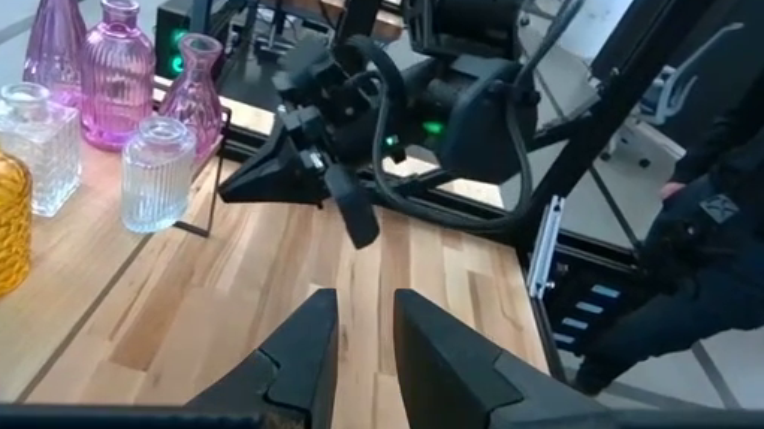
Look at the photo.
[request] Would a sideways shift to the camera's left take the gripper toward or away from the ribbed pink vase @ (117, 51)?
[reply] toward
[request] Would shoving the ribbed pink vase rightward bring it closer to the middle of the picture?
[reply] yes
